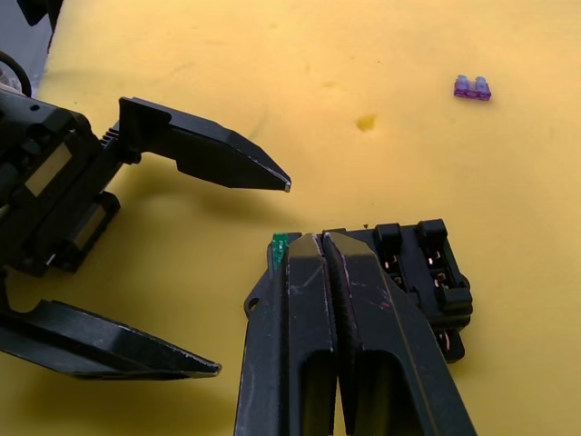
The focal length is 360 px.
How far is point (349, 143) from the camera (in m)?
0.186
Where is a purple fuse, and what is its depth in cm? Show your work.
Position in the image: (477, 90)
Endpoints: (455, 85), (488, 89)
Apparent size = √((488 - 455)² + (89 - 85)²) = 33 px
Actual size ≈ 1.8 cm
Depth = focal length · actual size / apparent size = 360 · 1.8 / 33 = 19.6 cm
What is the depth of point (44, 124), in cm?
12.3
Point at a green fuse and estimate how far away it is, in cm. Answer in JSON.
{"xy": [279, 238], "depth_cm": 14.8}
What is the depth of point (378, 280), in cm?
7.1
